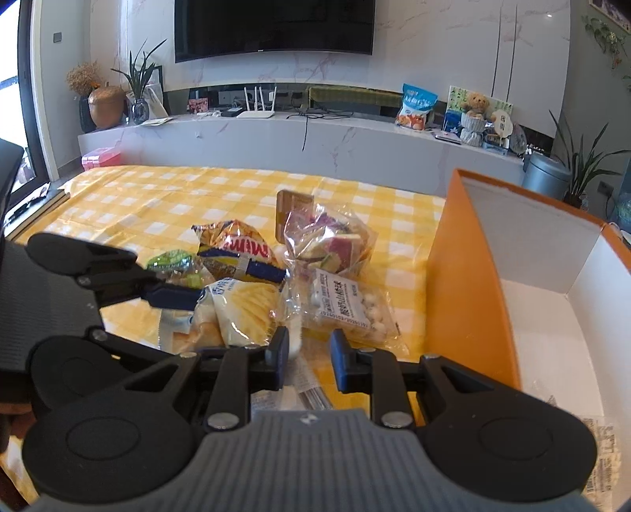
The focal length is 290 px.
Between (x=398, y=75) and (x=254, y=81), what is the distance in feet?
2.68

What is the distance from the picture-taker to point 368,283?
28.3cm

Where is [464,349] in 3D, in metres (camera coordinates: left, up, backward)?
(-0.078, -0.042, -0.132)

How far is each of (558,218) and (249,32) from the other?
166.7 centimetres

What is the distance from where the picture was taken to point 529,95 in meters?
1.09

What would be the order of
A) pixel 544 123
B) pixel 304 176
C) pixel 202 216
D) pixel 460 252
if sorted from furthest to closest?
1. pixel 544 123
2. pixel 304 176
3. pixel 202 216
4. pixel 460 252

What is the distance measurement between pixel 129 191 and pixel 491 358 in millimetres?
560

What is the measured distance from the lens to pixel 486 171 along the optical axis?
1.23 meters

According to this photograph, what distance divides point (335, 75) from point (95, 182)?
135.3 cm

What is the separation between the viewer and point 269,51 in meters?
1.27

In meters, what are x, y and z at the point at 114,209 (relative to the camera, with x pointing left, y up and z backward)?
(0.319, 0.091, -0.399)

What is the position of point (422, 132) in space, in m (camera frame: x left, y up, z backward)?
(-0.557, 0.668, -1.313)

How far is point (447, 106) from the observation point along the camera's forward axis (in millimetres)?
1301

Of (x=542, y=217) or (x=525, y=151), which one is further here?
(x=525, y=151)

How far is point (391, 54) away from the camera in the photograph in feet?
3.98

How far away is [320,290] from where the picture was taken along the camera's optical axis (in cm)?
21.6

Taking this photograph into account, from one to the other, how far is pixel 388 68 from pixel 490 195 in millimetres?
1427

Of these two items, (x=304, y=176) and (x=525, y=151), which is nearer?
(x=304, y=176)

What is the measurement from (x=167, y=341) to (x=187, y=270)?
0.08 meters

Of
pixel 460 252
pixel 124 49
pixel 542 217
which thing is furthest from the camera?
pixel 124 49

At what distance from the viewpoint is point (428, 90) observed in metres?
1.28

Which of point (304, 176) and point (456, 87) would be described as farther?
point (456, 87)

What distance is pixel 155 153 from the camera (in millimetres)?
1616
